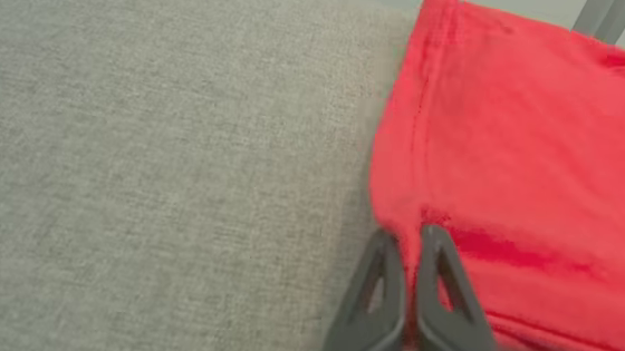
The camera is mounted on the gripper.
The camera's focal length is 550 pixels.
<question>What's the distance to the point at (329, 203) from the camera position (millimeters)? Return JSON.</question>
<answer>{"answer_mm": 180}</answer>
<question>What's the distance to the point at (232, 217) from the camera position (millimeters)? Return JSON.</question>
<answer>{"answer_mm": 170}</answer>
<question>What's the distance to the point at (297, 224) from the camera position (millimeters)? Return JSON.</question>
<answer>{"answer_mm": 171}</answer>
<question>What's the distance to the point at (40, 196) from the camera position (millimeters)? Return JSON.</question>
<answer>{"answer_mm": 168}</answer>
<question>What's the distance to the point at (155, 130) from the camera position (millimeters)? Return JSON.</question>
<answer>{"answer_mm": 195}</answer>
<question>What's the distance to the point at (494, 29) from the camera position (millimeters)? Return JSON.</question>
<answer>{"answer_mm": 265}</answer>
